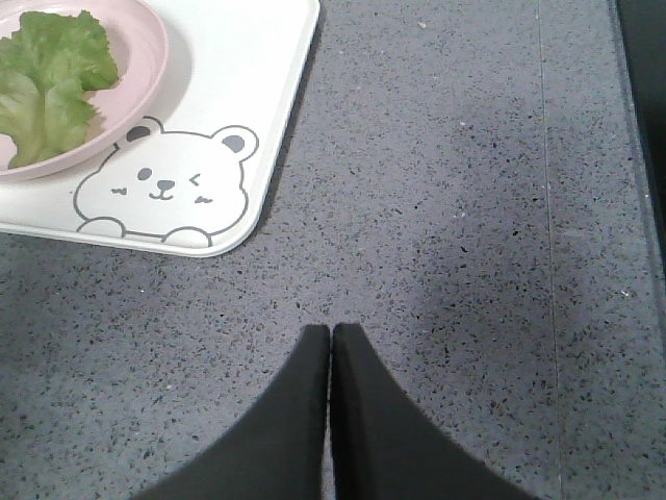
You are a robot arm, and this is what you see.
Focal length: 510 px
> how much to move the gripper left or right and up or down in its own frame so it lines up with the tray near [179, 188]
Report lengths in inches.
left 3.9in, down 0.9in
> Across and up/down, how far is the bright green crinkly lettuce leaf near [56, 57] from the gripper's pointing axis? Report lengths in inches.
left 7.8in, up 2.2in
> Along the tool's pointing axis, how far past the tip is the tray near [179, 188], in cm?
roughly 22.6cm
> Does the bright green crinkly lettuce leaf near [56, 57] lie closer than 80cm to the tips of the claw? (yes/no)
yes
